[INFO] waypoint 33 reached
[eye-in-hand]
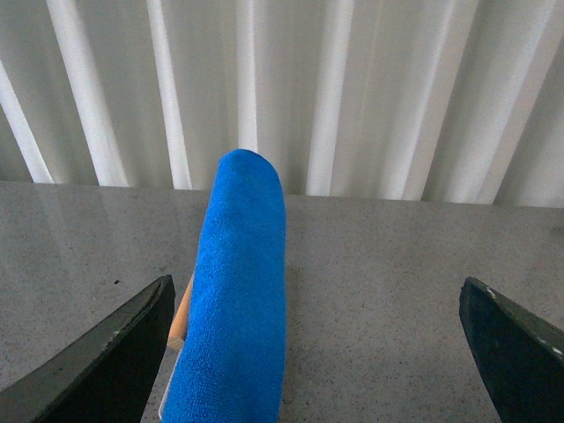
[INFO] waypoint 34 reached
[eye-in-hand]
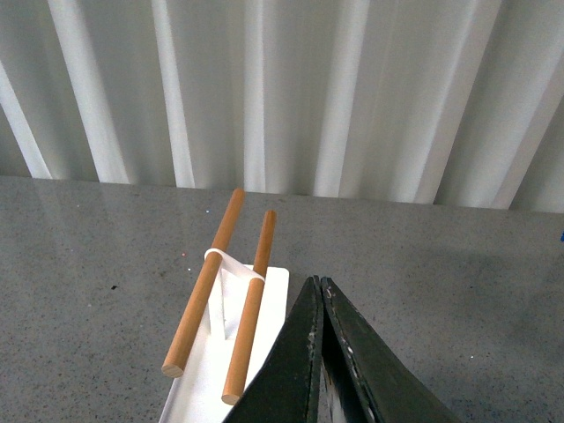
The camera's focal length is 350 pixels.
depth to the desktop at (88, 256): 0.521m
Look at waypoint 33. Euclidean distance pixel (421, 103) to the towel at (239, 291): 0.503m
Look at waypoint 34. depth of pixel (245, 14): 0.521m
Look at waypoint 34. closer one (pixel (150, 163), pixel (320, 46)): Pixel (320, 46)
